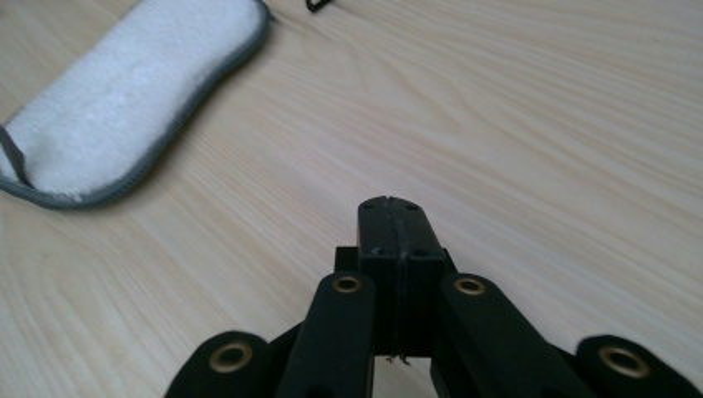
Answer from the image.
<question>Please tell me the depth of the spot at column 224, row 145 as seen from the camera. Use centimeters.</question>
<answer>About 18.4 centimeters.</answer>
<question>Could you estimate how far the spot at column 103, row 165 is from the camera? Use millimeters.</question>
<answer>About 173 millimeters.</answer>
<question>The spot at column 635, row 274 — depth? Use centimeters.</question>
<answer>About 13.8 centimeters.</answer>
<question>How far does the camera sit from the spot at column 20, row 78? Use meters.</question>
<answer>About 0.222 meters.</answer>
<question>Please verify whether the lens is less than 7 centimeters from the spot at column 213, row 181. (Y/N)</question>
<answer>N.</answer>
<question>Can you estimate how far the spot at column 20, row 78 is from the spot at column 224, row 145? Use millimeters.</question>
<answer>About 152 millimeters.</answer>
